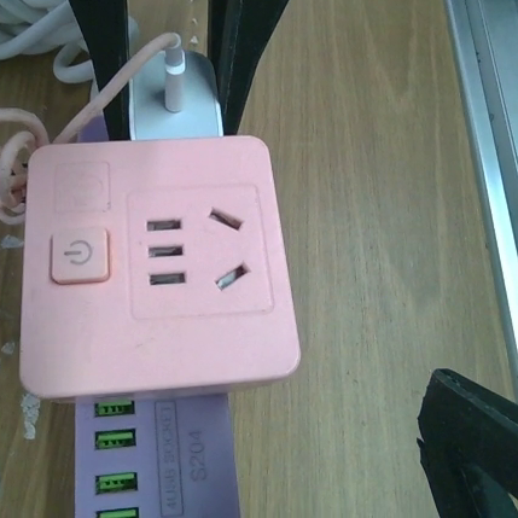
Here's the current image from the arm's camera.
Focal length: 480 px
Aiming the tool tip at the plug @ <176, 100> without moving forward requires 0.5 cm left and 4.7 cm up.
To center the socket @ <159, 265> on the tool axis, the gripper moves 0.8 cm left and 2.1 cm up.
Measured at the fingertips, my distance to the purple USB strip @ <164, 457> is 4.7 cm.
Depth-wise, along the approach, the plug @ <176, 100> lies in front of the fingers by 6.9 cm.
